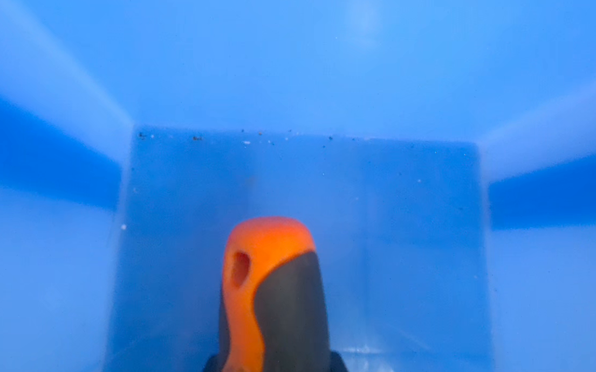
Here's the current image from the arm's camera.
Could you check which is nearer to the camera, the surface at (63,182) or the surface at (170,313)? the surface at (63,182)
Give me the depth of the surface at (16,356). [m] about 0.074m
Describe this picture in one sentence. An orange and dark grey handle with a hole near its end sticks out over the inside of a blue bin with small specks of debris on its bottom.
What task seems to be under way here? Moving a handled tool into or out of a bin
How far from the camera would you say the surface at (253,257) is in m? about 0.076m
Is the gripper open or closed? It seems to be closed around the handled object, though its jaws are barely in view.
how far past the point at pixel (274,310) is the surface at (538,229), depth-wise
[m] about 0.033m
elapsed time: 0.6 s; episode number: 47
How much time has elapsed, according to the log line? 0.6 s
